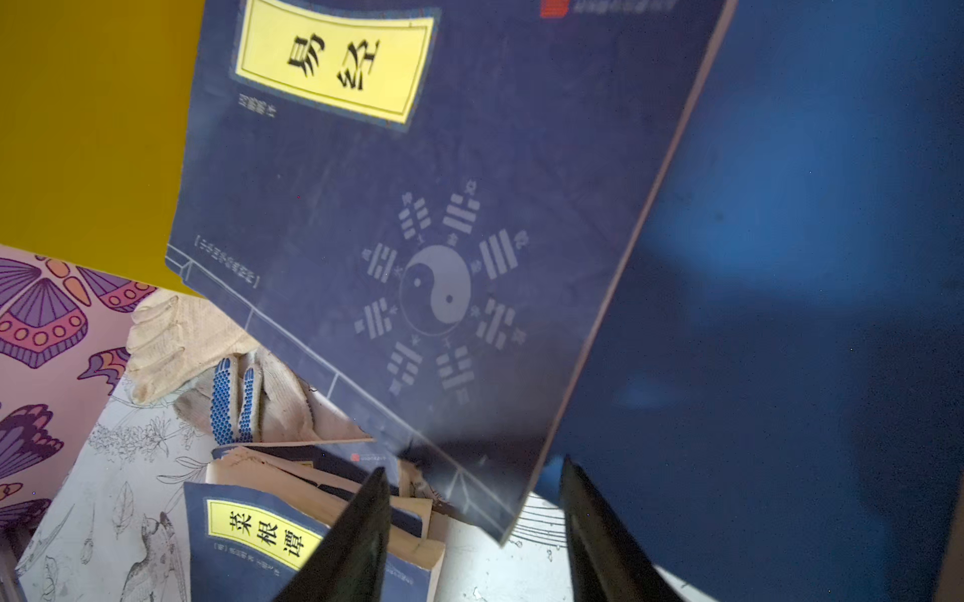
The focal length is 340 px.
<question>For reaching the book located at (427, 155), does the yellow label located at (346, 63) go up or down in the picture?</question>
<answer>down</answer>
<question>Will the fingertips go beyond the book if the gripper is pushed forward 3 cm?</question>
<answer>no</answer>
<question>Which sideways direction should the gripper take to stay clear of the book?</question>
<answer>right</answer>
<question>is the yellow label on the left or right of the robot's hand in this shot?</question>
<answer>left</answer>
